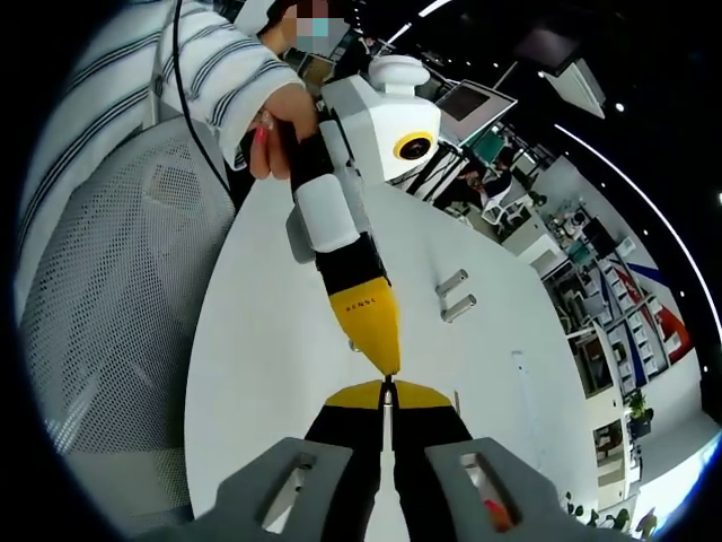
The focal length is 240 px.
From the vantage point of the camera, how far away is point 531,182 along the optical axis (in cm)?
475.9

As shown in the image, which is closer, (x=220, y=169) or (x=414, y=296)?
(x=220, y=169)

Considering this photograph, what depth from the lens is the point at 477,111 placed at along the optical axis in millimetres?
554

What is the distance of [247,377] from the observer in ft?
0.634

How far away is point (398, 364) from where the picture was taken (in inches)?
4.21

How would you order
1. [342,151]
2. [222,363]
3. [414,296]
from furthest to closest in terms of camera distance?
[414,296] → [222,363] → [342,151]

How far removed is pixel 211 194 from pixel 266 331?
19.0 cm

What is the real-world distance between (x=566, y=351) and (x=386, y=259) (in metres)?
0.872

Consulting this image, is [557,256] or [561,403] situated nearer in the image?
[561,403]

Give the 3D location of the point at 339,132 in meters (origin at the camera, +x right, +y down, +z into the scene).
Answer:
(-0.020, -0.074, 0.107)

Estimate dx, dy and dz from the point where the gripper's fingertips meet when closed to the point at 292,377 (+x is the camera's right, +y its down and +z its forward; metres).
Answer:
(-0.091, 0.043, 0.094)

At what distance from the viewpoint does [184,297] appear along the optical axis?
202mm

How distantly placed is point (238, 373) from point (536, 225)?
147.14 inches

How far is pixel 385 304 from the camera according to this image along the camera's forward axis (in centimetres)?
10.2

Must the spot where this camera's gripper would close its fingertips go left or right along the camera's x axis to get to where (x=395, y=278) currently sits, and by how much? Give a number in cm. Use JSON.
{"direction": "right", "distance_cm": 2.7}

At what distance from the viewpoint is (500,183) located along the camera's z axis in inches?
77.84

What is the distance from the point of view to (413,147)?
5.38 inches

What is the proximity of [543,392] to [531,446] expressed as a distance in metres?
0.173

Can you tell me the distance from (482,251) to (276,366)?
2.177 feet

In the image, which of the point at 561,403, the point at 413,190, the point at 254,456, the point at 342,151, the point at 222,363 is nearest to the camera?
the point at 342,151

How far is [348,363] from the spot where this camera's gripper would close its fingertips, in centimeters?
14.8

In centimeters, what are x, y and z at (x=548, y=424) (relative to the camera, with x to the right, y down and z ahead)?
(42.4, 36.5, 38.6)

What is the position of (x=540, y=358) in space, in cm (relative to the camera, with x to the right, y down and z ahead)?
(46.3, 23.3, 52.8)

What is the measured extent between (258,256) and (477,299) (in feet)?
1.467

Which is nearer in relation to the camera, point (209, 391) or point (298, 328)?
point (209, 391)

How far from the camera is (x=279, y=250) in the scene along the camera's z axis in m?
0.305

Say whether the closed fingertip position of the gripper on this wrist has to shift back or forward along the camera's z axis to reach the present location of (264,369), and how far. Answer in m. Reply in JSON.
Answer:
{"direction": "forward", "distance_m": 0.082}
